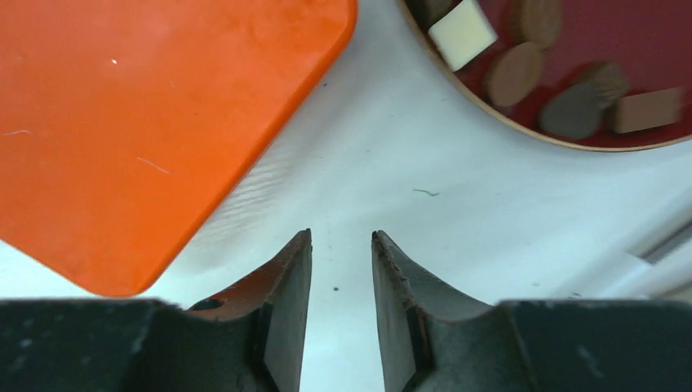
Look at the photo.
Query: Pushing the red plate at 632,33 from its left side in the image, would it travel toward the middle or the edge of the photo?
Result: the edge
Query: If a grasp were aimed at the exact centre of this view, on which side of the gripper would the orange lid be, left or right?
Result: left
